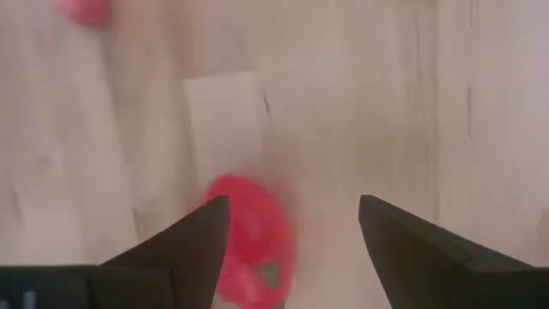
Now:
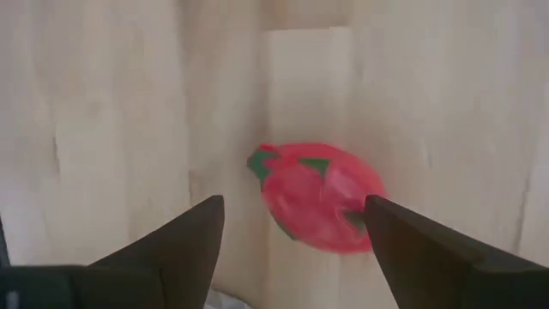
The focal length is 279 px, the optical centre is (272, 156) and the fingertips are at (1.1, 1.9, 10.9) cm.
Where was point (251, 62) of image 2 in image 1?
[174, 110]
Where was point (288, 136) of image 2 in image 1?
[213, 175]
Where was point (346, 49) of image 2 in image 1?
[253, 91]
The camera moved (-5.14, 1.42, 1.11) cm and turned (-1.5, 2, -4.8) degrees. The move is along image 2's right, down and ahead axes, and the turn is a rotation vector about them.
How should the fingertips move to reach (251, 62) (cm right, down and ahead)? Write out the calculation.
Same point in image 1: (174, 110)
Lens distortion: small
With the camera's turn undone = (174, 110) rotated by (1.5, -2, 4.8) degrees = (167, 93)
Disparity in x = 167 − 251 = -84 px
Pixels from centre = 167 − 272 = -105 px
Depth = (focal length × move right − pixels from centre × move ahead) / disparity = (279 × (-5.14) − (-105) × 1.11) / (-84) = (-1434.06 − (-116.55)) / (-84) = -1317.51 / (-84) = 15.7 cm
Right of the camera = (x − centre x) × depth / focal length = (251 − 272) × 15.7 / 279 = -1.2 cm
Down from the camera = (y − centre y) × depth / focal length = (62 − 156) × 15.7 / 279 = -5.3 cm
From the fingertips = (right, down, depth) − fingertips = (-1.2, -5.3, 15.7) − (1.1, 1.9, 10.9) = (-2.3, -7.2, 4.8) cm
Between the fingers? no
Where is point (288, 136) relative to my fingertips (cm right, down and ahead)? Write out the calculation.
Same point in image 1: (213, 175)
Lens distortion: small
With the camera's turn undone = (213, 175) rotated by (1.5, -2, 4.8) degrees = (202, 162)
Disparity in x = 202 − 288 = -86 px
Pixels from centre = 202 − 272 = -70 px
Depth = (focal length × move right − pixels from centre × move ahead) / disparity = (279 × (-5.14) − (-70) × 1.11) / (-86) = (-1434.06 − (-77.7)) / (-86) = -1356.36 / (-86) = 15.8 cm
Right of the camera = (x − centre x) × depth / focal length = (288 − 272) × 15.8 / 279 = 0.9 cm
Down from the camera = (y − centre y) × depth / focal length = (136 − 156) × 15.8 / 279 = -1.1 cm
From the fingertips = (right, down, depth) − fingertips = (0.9, -1.1, 15.8) − (1.1, 1.9, 10.9) = (-0.2, -3.0, 4.9) cm
Between the fingers? no
